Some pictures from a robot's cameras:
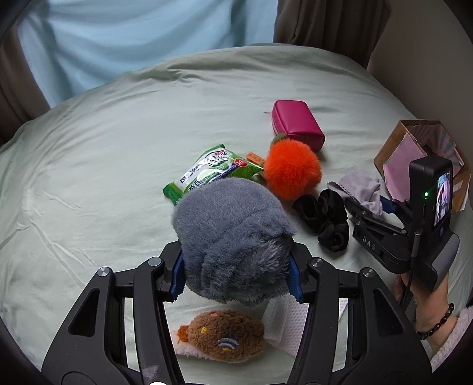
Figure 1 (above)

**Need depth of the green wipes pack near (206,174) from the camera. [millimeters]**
I'd say 202 mm.

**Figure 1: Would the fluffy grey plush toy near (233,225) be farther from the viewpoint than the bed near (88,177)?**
No

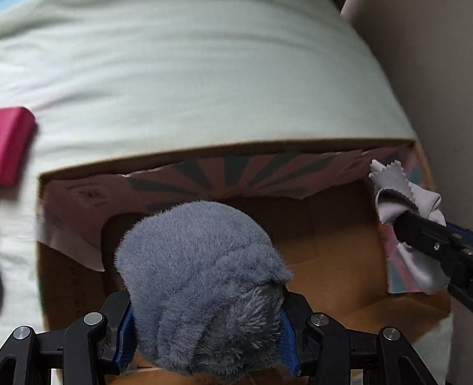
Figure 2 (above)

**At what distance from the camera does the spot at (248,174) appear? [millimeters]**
Estimated at 198 mm.

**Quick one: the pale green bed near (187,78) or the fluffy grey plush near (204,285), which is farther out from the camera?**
The pale green bed is the farther one.

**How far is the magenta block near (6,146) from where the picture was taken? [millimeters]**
The camera is 198 mm from the magenta block near (6,146).

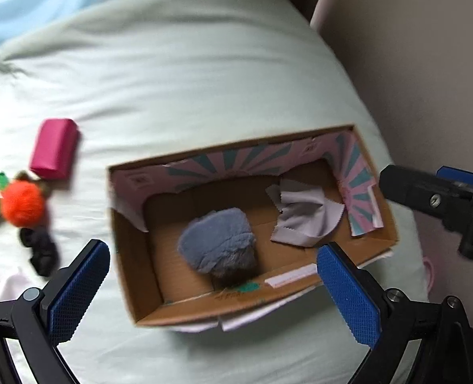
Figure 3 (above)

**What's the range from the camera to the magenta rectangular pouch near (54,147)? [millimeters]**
The magenta rectangular pouch near (54,147) sits about 299 mm away.

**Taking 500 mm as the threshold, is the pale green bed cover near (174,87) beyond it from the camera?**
No

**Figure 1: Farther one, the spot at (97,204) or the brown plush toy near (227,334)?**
the spot at (97,204)

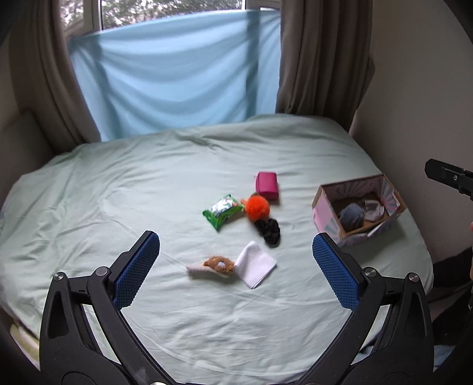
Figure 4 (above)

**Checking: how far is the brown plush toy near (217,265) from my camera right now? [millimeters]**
Looks like 405 mm.

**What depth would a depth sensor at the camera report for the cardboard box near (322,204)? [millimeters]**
Roughly 487 mm.

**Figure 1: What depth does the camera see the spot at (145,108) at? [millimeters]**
I'd say 339 mm.

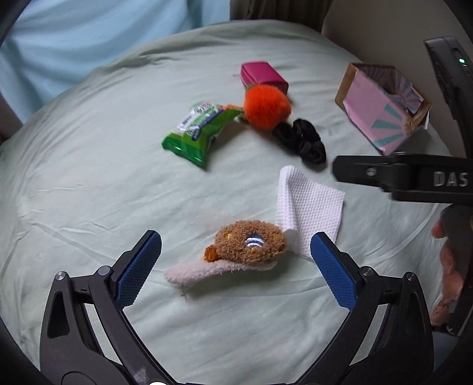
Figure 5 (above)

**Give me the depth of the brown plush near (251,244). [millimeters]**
The depth is 154 mm.

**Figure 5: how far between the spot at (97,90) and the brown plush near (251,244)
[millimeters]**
Somewhere around 541 mm.

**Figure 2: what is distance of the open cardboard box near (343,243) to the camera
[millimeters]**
It's 250 mm away.

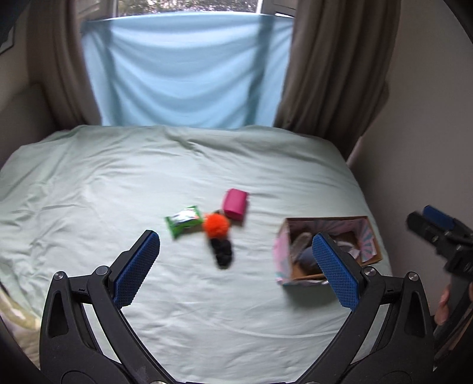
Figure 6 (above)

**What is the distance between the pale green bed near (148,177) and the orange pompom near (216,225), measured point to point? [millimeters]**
That's roughly 349 mm.

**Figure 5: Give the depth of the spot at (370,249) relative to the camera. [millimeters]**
The camera is 187 mm from the spot at (370,249).

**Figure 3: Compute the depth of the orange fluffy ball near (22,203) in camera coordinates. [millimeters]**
Close to 257 mm.

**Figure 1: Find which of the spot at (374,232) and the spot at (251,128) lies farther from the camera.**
the spot at (251,128)

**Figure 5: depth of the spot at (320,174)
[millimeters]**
About 243 mm from the camera.

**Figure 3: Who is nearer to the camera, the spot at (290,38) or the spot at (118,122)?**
It's the spot at (118,122).

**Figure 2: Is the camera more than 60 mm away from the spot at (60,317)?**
Yes

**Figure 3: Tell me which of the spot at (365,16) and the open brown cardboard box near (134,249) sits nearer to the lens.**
The open brown cardboard box near (134,249).

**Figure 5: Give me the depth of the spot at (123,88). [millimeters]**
It's roughly 336 mm from the lens.

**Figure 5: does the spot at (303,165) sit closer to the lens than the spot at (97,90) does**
Yes

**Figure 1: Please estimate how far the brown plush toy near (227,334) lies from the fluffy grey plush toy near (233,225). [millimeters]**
I get 104 mm.

